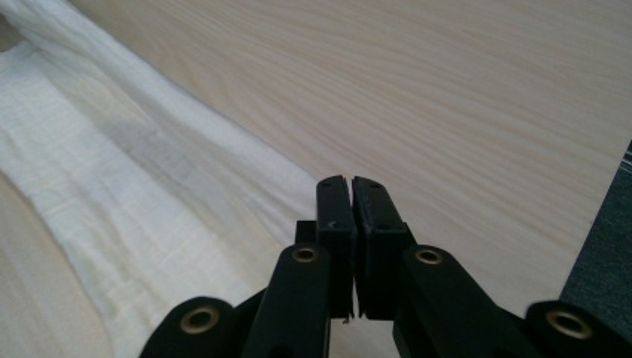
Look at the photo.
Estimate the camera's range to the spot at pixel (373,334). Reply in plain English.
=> About 13.9cm from the camera.
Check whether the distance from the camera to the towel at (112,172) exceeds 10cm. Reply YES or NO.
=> YES
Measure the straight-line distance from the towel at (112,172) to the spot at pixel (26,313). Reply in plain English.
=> Approximately 8.0cm.
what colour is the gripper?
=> black with brassy rings
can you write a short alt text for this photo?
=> a closed robot gripper over a light wood-grain surface with a strip of white cloth on it.
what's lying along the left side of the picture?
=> a piece of thin cloth
